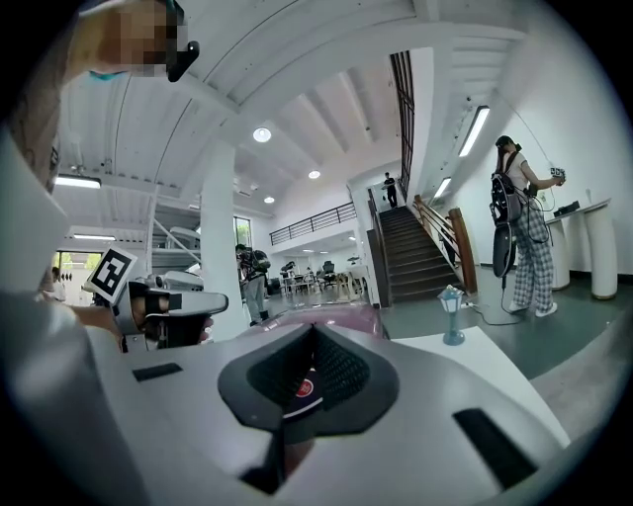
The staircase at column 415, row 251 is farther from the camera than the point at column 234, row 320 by 186cm.
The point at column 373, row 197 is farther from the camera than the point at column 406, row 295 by 418cm.
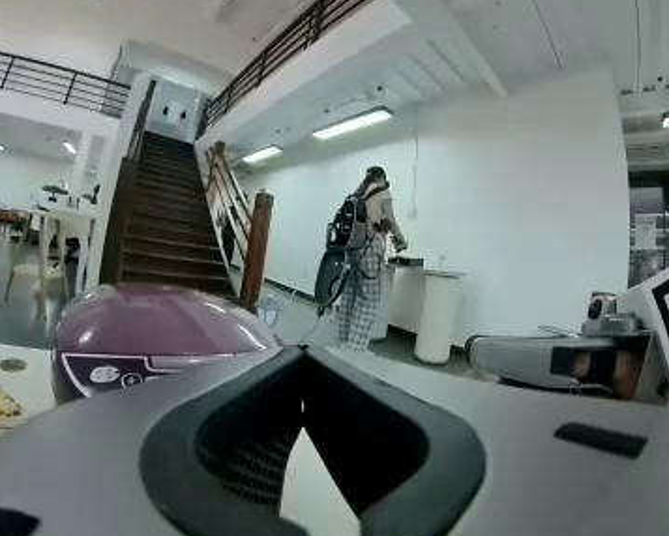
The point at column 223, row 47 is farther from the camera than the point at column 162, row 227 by 227cm.
